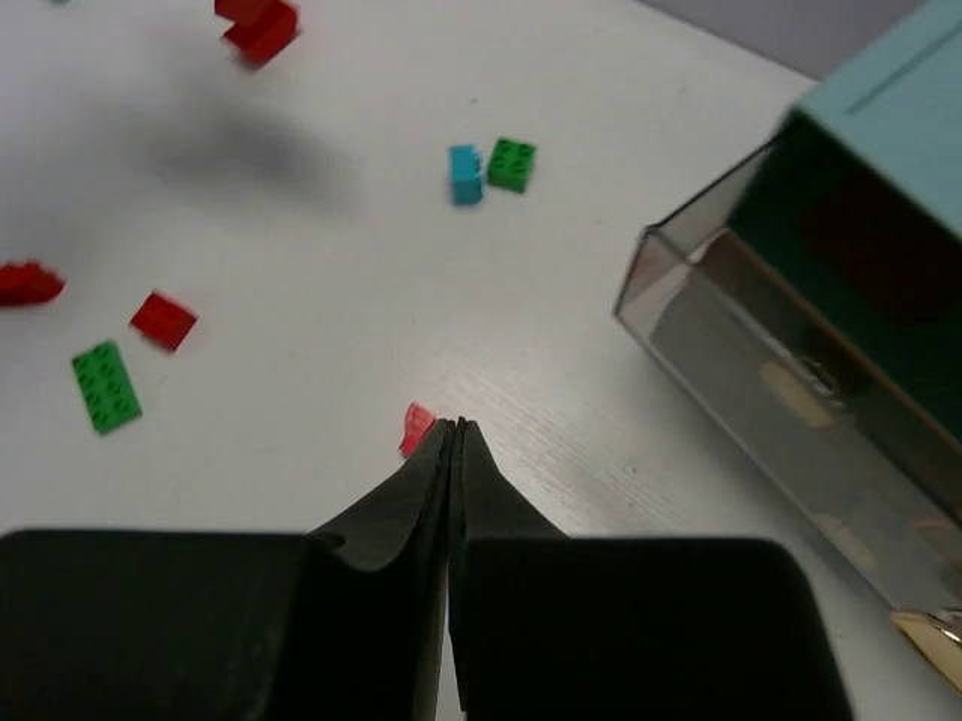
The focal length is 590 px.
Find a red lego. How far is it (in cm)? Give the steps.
Pixel: (166, 322)
Edge pixels: (142, 306), (184, 336)
Size in the image = sqrt((184 - 142)^2 + (336 - 306)^2) = 52 px
Physical size: about 3.6 cm
Depth = focal length * physical size / size in the image = 590 * 3.6 / 52 = 40.8 cm
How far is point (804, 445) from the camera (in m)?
0.200
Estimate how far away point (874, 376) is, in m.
0.249
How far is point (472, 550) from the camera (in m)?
0.035
